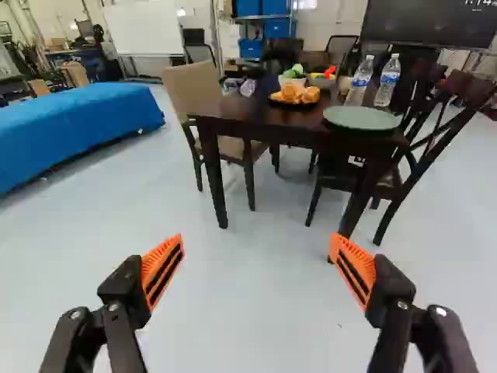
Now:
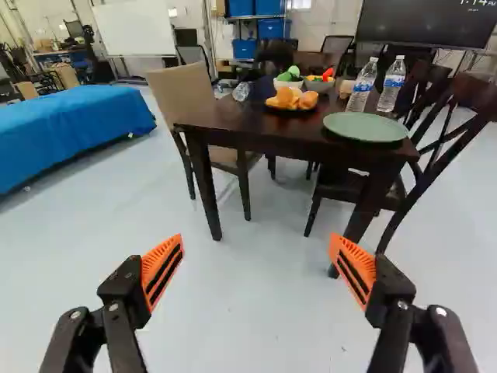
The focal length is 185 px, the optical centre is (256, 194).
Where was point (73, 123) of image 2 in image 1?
[87, 118]
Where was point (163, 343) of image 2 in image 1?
[173, 317]
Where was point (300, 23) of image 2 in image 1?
[306, 23]
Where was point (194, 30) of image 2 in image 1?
[202, 30]
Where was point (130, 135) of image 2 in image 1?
[139, 131]
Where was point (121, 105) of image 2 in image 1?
[132, 102]
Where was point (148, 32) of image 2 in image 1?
[157, 31]
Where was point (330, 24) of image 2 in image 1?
[335, 24]
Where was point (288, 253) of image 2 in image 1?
[290, 241]
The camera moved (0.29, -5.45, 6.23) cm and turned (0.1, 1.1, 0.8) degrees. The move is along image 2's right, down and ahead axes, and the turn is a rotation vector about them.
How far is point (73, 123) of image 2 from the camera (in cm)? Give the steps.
In image 1: (87, 118)
Lens distortion: too large to triangulate
Estimated depth ~ 159.0 cm
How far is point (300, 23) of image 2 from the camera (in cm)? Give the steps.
In image 1: (306, 23)
Lens distortion: small
With the camera's turn undone = (306, 23) rotated by (-0.1, -1.1, -0.8) degrees = (300, 24)
Parallax in y = 24 - 23 = 1 px, too small to triangulate
Estimated depth ~ 335.5 cm
